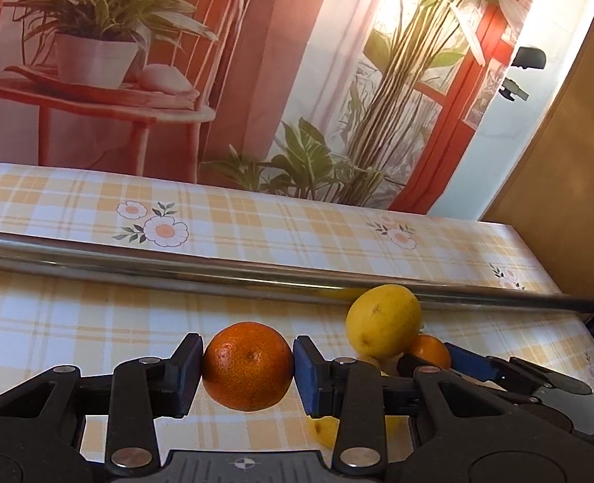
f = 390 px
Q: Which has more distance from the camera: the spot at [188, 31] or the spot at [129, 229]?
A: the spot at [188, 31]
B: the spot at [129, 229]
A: A
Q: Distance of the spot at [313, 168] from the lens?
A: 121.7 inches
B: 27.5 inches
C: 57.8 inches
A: B
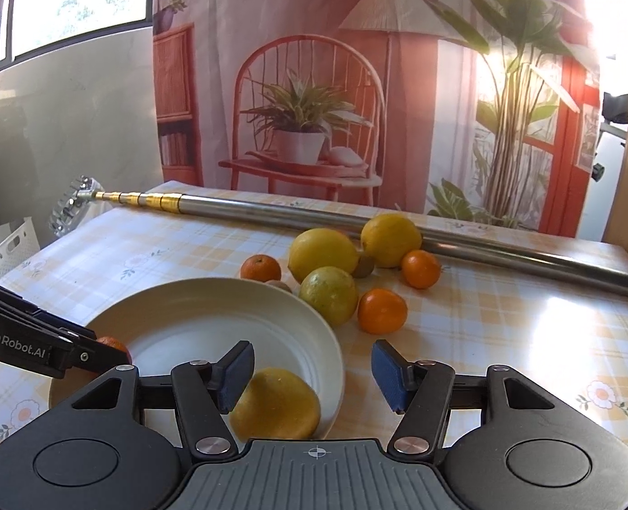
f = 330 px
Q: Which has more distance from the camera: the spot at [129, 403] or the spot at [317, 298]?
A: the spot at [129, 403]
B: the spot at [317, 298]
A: B
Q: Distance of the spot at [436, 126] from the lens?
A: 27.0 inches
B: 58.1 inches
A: A
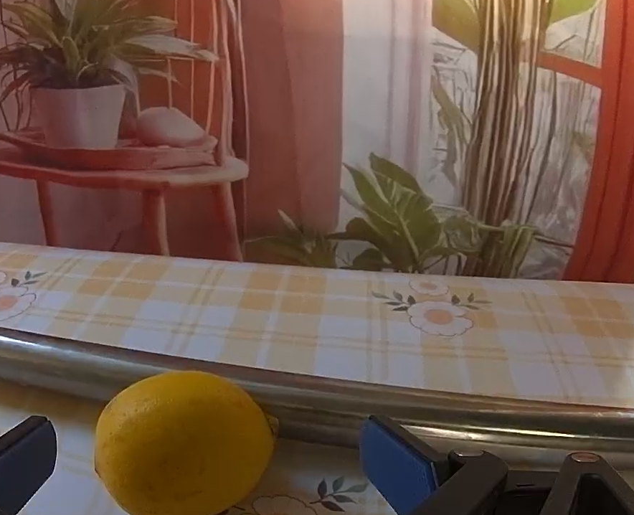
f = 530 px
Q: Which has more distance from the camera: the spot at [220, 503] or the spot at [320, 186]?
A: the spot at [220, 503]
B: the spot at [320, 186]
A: B
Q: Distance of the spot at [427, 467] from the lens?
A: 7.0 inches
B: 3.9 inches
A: B
